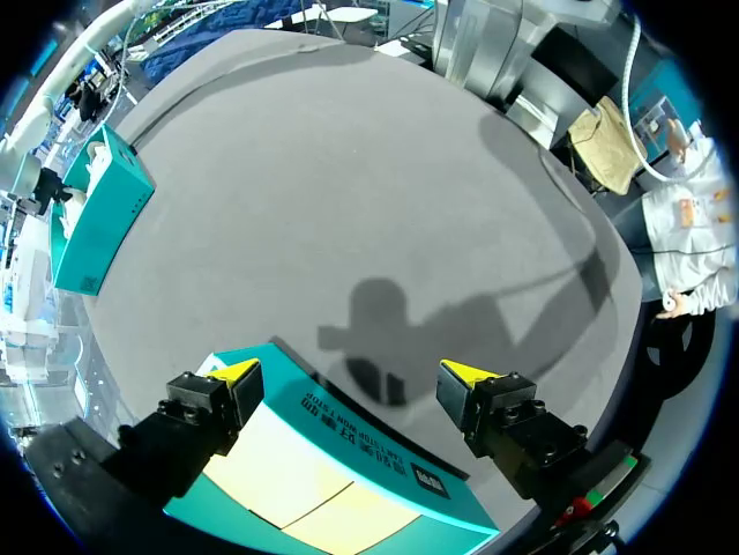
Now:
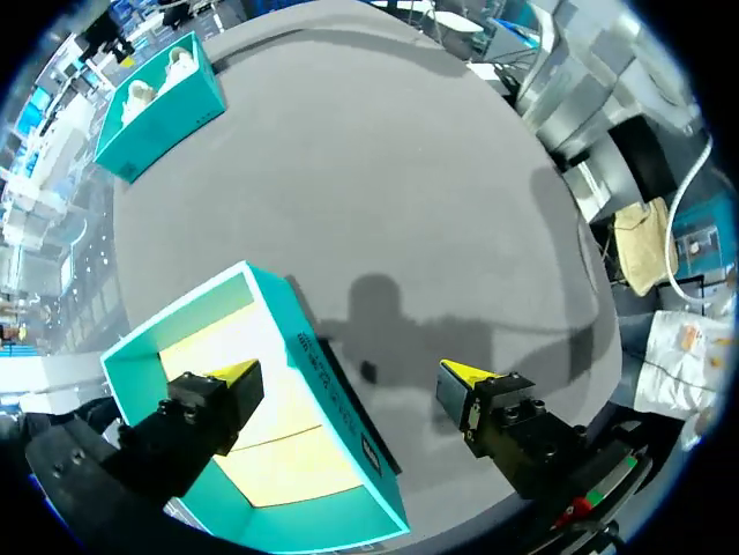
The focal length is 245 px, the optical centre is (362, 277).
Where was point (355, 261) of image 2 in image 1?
[333, 293]
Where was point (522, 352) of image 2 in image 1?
[535, 310]
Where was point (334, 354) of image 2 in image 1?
[351, 398]
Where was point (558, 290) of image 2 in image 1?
[549, 232]
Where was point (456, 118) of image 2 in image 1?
[380, 103]
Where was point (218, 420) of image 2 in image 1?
on the gripper
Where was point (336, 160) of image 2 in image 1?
[275, 196]
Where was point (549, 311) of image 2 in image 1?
[548, 256]
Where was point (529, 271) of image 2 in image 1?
[514, 225]
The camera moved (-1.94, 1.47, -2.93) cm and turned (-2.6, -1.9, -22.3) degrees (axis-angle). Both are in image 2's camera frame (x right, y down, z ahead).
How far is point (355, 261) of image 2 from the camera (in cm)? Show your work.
Same point in image 1: (333, 293)
Lens distortion: small
Without the rotation = (333, 293) rotated by (2.6, 1.9, 22.3) degrees = (339, 272)
Disparity in x = 339 - 355 = -16 px
Pixels from centre = 339 - 362 = -23 px
Depth = (focal length * move right - pixels from centre * move ahead) / disparity = (245 * (-1.94) - (-23) * (-2.93)) / (-16) = (-475.3 - 67.39) / (-16) = -542.69 / (-16) = 33.9 cm
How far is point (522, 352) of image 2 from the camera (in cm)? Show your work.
Same point in image 1: (535, 310)
Lens distortion: too large to triangulate
Estimated depth ≈ 33.4 cm
